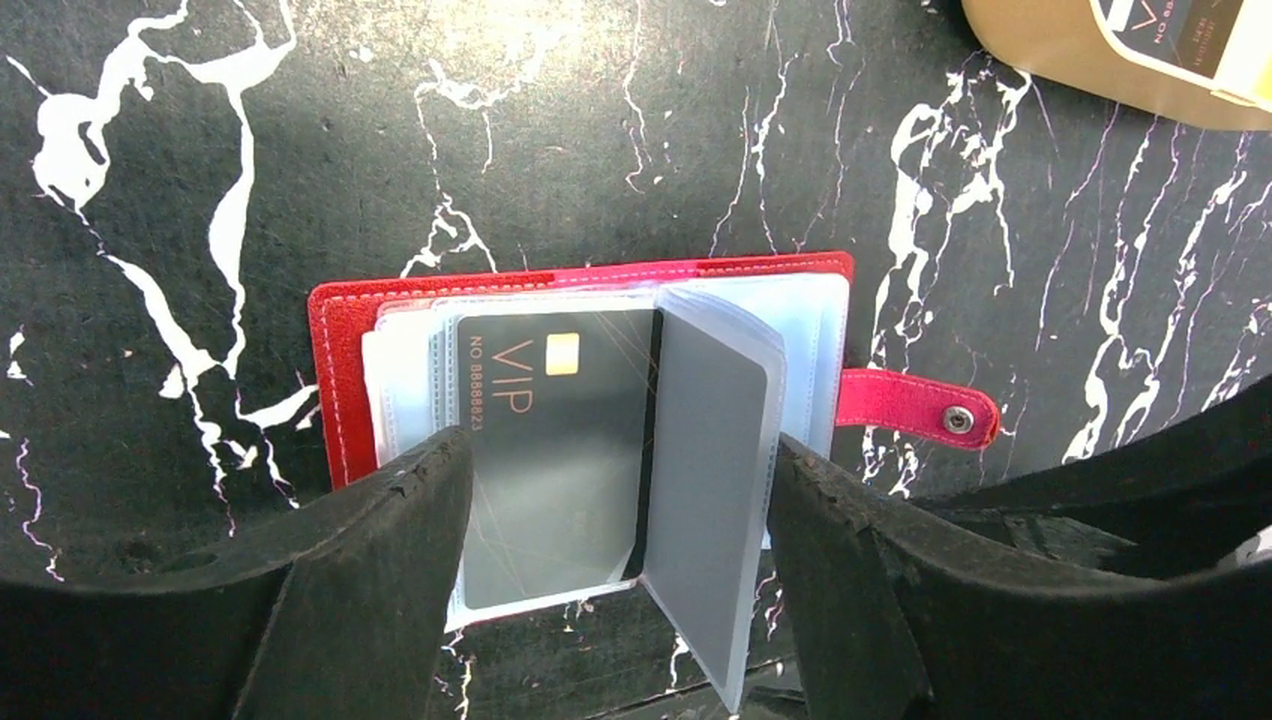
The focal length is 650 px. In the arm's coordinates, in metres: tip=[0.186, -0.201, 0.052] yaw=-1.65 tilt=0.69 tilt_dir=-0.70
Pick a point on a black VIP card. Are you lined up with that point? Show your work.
Black VIP card: pixel (558, 368)
Where the gripper would land if lowered vertically: (572, 403)
Error right in the image ≈ -0.003 m
Error up in the image ≈ 0.010 m
Image right, in the arm's axes = (cos(yaw), sin(yaw)) = (cos(-1.65), sin(-1.65)) = (-0.079, -0.997)
Image up, in the arm's axes = (-sin(yaw), cos(yaw)) = (0.997, -0.079)
Move = error right × image right + error up × image up = -0.003 × (-0.079, -0.997) + 0.010 × (0.997, -0.079) = (0.010, 0.002) m
Target = tip + move = (0.186, -0.201) + (0.010, 0.002) = (0.196, -0.199) m
Length of the move = √(0.010² + 0.002²) = 0.010 m
Lined up (within 0.02 m)? 0.010 < 0.02, so yes
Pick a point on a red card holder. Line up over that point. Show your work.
Red card holder: pixel (347, 303)
Where the gripper would land if lowered vertically: (572, 403)
Error right in the image ≈ -0.051 m
Error up in the image ≈ 0.030 m
Image right, in the arm's axes = (cos(yaw), sin(yaw)) = (cos(-1.65), sin(-1.65)) = (-0.079, -0.997)
Image up, in the arm's axes = (-sin(yaw), cos(yaw)) = (0.997, -0.079)
Move = error right × image right + error up × image up = -0.051 × (-0.079, -0.997) + 0.030 × (0.997, -0.079) = (0.034, 0.048) m
Target = tip + move = (0.186, -0.201) + (0.034, 0.048) = (0.220, -0.153) m
Length of the move = √(0.034² + 0.048²) = 0.059 m
Lined up to begin with (within 0.02 m)? 0.059 ≥ 0.02, so no
